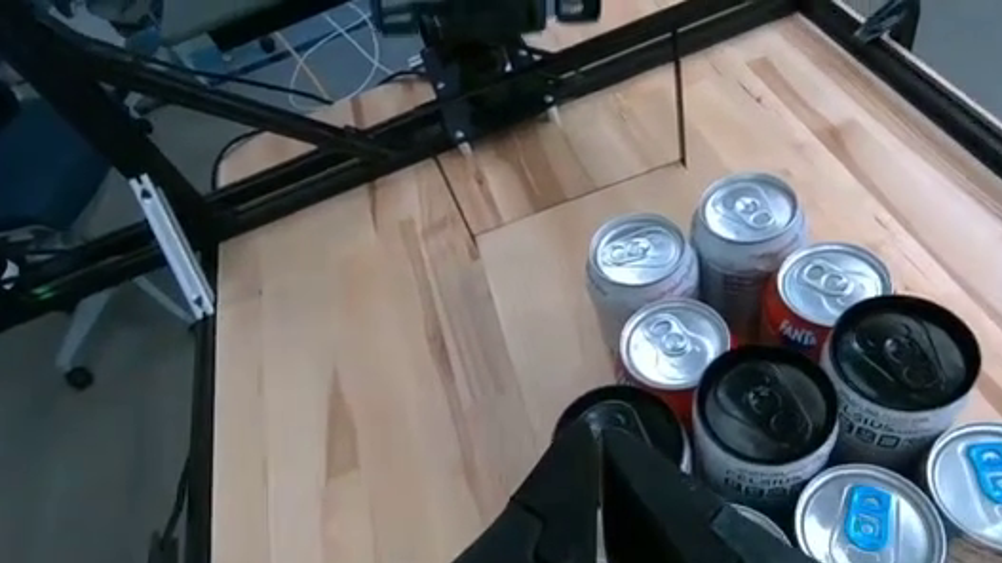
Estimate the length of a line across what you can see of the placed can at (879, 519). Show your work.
True span ≈ 5.2 cm
Endpoints: (795, 519), (940, 519)
Apparent span = 940 - 795 = 145 px
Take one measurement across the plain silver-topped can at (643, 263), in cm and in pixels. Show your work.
True span ≈ 6.2 cm
Endpoints: (592, 299), (683, 237)
Apparent span = √((683 - 592)² + (299 - 237)²) = 110 px
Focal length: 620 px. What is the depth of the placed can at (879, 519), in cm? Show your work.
Depth = focal length × true span / apparent span = 620 × 5.2 / 145 = 22.2 cm
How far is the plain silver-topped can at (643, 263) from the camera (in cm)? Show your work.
Depth = focal length × true span / apparent span = 620 × 6.2 / 110 = 34.9 cm
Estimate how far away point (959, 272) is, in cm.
48.1
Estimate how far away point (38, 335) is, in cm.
206.0
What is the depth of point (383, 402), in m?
0.537
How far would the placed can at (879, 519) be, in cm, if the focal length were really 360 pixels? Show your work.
Depth = focal length × true span / apparent span = 360 × 5.2 / 145 = 12.9 cm
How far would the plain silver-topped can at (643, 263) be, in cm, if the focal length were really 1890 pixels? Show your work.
Depth = focal length × true span / apparent span = 1890 × 6.2 / 110 = 106.5 cm
